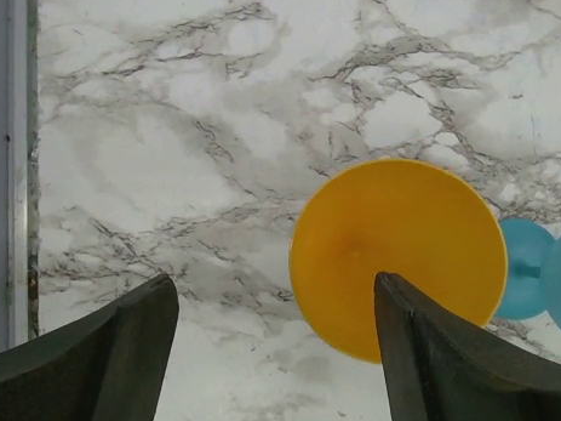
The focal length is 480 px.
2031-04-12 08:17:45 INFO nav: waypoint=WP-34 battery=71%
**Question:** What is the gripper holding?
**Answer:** It doesn't appear to be holding anything.

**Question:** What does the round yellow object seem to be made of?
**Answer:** It seems to be made of plastic.

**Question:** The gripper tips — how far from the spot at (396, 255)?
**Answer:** The fingertips are 0.142 m from the spot at (396, 255).

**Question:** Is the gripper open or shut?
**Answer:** Open

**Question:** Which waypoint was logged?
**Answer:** The logged waypoint was WP-34.

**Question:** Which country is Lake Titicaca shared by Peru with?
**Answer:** Peru shares Lake Titicaca with Bolivia.

